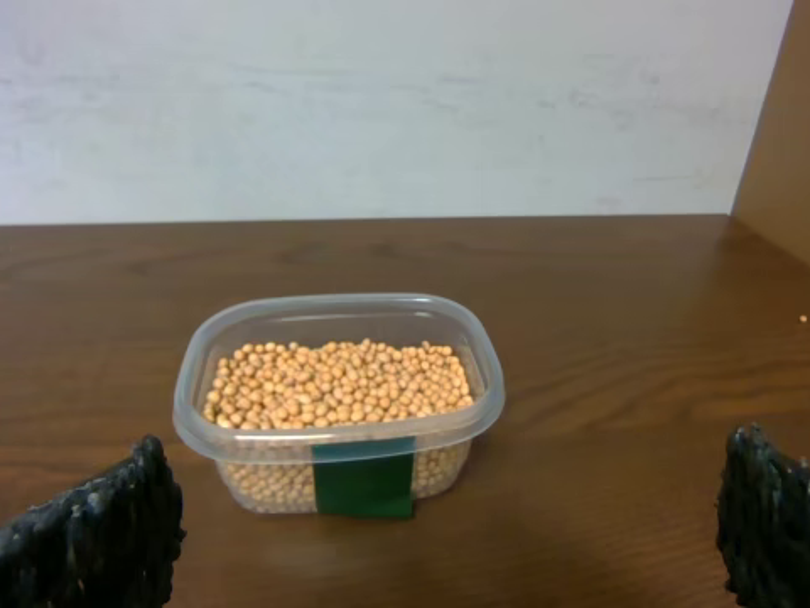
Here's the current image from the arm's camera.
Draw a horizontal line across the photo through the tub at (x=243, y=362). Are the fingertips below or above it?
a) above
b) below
b

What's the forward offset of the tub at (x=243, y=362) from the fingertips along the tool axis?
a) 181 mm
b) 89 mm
a

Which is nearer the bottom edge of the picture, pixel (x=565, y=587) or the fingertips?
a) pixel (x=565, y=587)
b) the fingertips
a

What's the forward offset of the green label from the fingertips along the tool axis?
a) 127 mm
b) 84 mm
a

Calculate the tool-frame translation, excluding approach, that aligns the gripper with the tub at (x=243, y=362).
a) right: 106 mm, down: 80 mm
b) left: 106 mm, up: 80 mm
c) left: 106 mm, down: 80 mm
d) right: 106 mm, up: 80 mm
c

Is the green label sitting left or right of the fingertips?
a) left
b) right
a

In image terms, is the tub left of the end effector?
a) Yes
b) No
a

